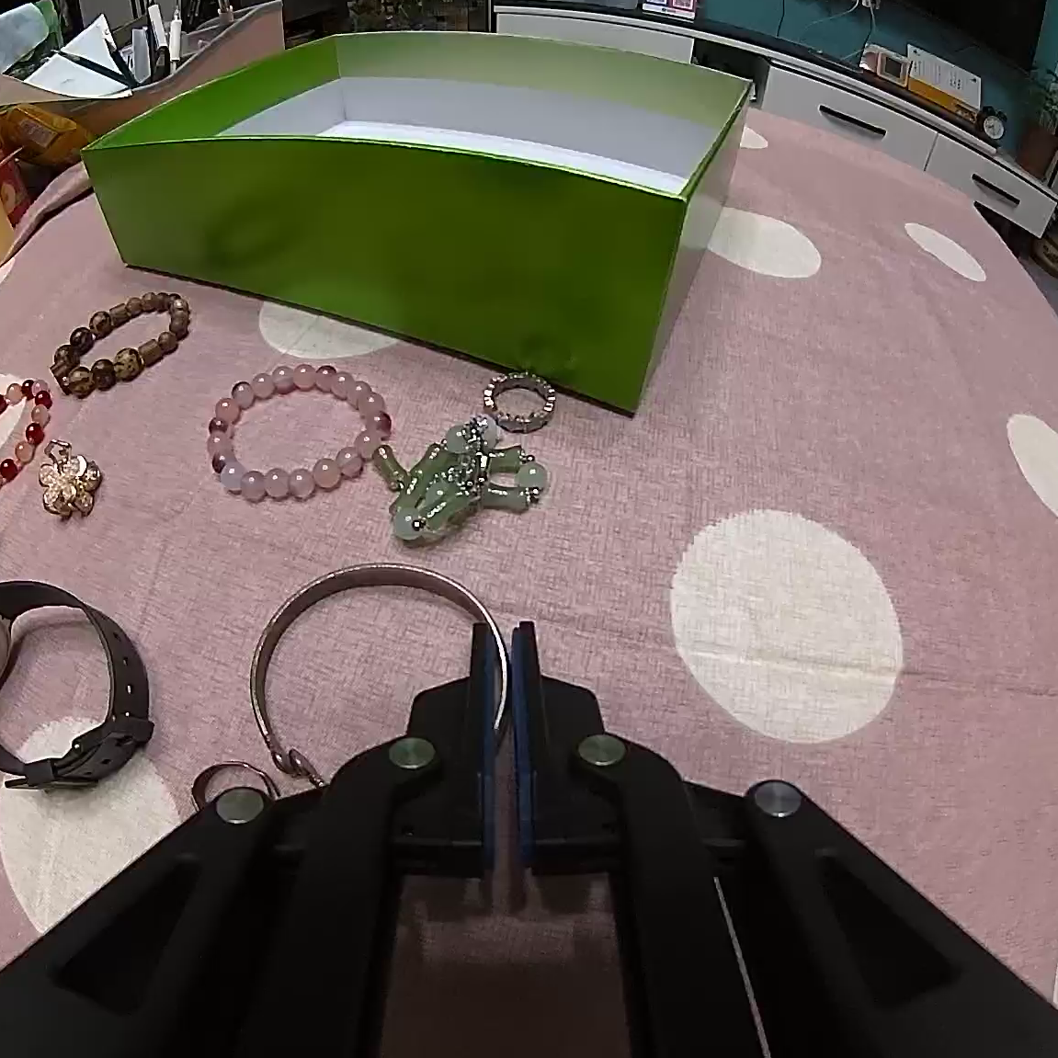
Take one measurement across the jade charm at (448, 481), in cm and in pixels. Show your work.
Actual span ≈ 4.0 cm
Edge pixels: (394, 499), (531, 454)
Span in the image = √((531 − 394)² + (499 − 454)²) = 144 px
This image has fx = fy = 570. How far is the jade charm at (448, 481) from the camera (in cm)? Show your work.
Depth = focal length × actual span / span in the image = 570 × 4.0 / 144 = 15.8 cm
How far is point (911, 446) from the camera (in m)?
0.171
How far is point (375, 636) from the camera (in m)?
0.131
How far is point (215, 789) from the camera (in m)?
0.106
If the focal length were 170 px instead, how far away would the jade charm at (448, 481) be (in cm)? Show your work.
Depth = focal length × actual span / span in the image = 170 × 4.0 / 144 = 4.7 cm
